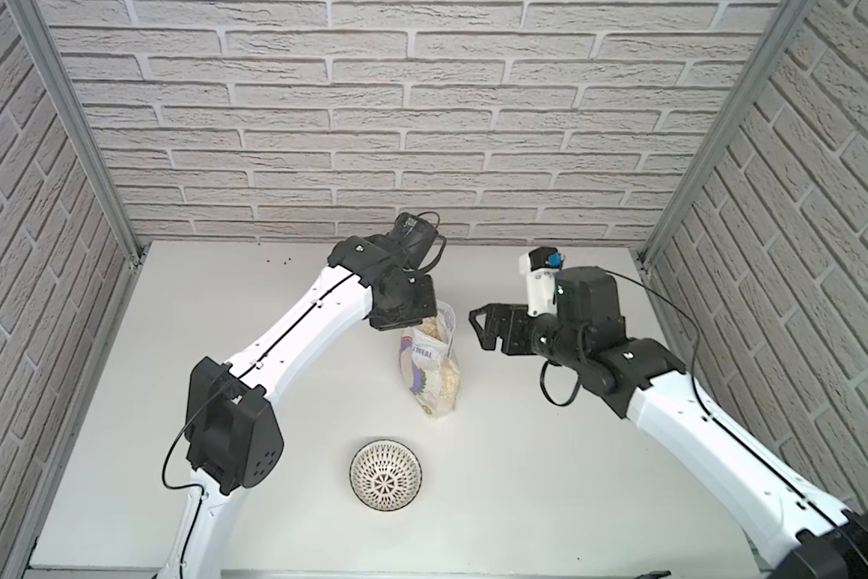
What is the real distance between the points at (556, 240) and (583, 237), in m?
0.06
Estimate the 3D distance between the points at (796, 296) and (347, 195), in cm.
79.9
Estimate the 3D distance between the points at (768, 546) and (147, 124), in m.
1.08
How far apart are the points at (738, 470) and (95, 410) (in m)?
0.98
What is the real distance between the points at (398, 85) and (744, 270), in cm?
69.4
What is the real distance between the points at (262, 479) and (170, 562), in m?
0.17
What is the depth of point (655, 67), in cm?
93.5
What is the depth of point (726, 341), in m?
1.01
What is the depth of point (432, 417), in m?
0.96
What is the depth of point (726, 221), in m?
1.01
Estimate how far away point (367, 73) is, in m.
0.94
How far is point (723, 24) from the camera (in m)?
0.88
